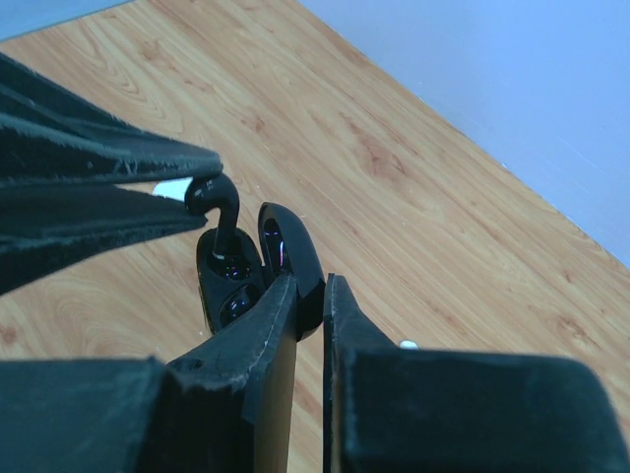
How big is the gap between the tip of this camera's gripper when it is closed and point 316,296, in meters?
0.013

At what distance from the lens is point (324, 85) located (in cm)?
61.5

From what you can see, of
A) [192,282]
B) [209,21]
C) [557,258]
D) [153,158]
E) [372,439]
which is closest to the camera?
[372,439]

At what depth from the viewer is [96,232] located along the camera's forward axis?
11.6 centimetres

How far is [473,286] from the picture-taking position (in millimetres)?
496

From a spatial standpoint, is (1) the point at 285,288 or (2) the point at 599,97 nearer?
(1) the point at 285,288

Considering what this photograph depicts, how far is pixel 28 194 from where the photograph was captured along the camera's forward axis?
116mm

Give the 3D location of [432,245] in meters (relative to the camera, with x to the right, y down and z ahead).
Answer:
(0.144, 0.011, 0.513)

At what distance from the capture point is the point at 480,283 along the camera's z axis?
0.500 meters

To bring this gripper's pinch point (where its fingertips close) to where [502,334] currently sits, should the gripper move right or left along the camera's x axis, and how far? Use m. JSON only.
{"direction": "right", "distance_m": 0.215}

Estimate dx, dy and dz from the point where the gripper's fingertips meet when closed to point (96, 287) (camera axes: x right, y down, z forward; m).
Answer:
(-0.205, 0.031, 0.257)

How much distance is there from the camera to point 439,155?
0.593m

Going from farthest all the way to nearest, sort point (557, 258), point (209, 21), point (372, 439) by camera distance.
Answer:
point (209, 21) > point (557, 258) > point (372, 439)

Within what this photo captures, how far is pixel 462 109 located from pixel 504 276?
9.95 inches

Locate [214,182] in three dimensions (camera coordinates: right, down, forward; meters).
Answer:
(-0.034, -0.018, 0.144)

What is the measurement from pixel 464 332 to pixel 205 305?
38.0 cm

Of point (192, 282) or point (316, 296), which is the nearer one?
point (316, 296)

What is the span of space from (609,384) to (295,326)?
0.496 metres

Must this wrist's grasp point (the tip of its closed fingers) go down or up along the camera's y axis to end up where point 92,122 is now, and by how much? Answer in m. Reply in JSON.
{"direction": "up", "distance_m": 0.053}

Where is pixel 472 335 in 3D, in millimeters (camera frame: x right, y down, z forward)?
(174, 109, 462)

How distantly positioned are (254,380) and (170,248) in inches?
15.48

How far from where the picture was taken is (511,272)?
517 mm

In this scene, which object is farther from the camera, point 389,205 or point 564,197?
point 564,197

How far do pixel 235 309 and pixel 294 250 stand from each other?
0.093 ft

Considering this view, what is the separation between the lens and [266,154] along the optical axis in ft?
1.737

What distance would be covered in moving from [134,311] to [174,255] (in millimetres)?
68

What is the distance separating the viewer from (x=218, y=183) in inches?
5.70
